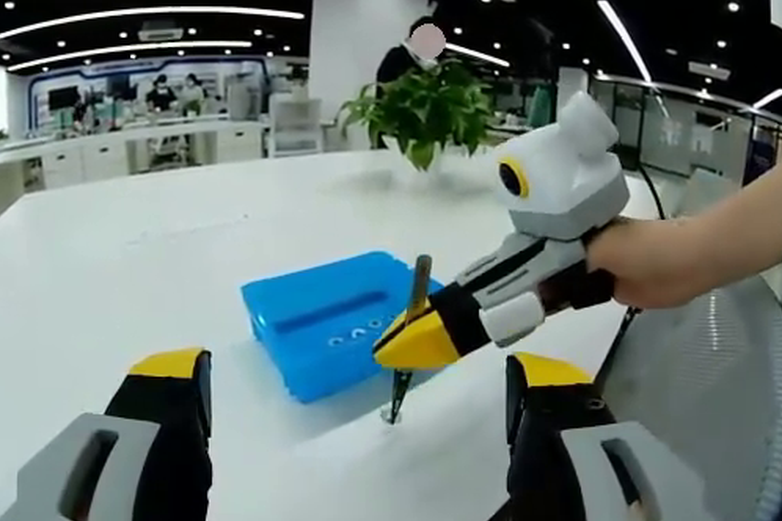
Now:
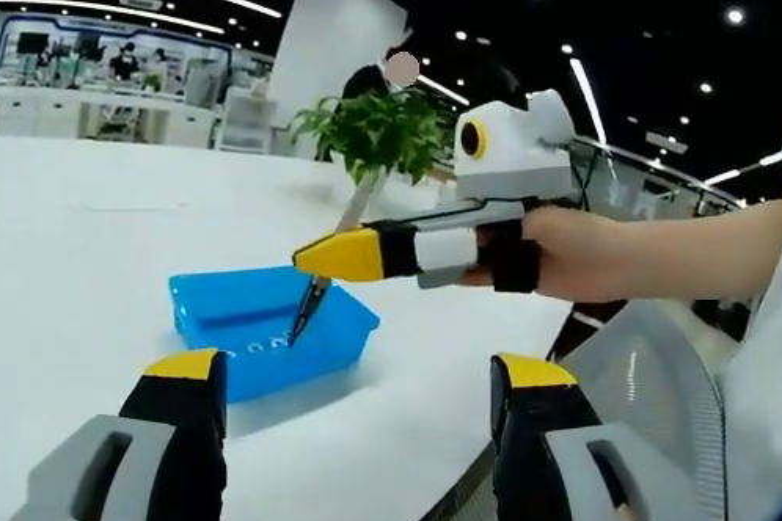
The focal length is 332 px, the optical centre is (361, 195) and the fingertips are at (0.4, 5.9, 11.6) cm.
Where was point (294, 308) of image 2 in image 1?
[377, 295]
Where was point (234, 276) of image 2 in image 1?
[306, 274]
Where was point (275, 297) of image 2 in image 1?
[353, 287]
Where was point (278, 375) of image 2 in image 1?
[358, 367]
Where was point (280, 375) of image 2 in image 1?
[360, 366]
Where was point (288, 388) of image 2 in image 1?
[368, 379]
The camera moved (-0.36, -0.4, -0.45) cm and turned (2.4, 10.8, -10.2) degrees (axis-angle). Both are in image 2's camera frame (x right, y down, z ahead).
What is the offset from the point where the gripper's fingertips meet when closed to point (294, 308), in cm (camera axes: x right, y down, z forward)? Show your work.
In image 1: (377, 295)
Lens distortion: small
With the camera's turn undone = (377, 295) rotated by (-2.4, -10.8, 10.2) degrees = (294, 307)
Disparity in y = 307 - 308 = -1 px, too small to triangulate
Depth: about 35.4 cm
Right of the camera: about -7.6 cm
Down from the camera: about 12.7 cm
From the fingertips = (right, down, depth) - fingertips = (-7.6, 12.7, 35.4) - (0.4, 5.9, 11.6) = (-8.0, 6.8, 23.8) cm
Would the fingertips close on that exact spot? no
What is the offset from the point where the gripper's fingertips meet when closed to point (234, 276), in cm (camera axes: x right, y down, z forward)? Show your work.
In image 1: (306, 274)
Lens distortion: too large to triangulate
Depth: about 30.0 cm
Right of the camera: about -12.4 cm
Down from the camera: about 7.9 cm
From the fingertips = (right, down, depth) - fingertips = (-12.4, 7.9, 30.0) - (0.4, 5.9, 11.6) = (-12.8, 2.0, 18.4) cm
Would the fingertips close on that exact spot? no
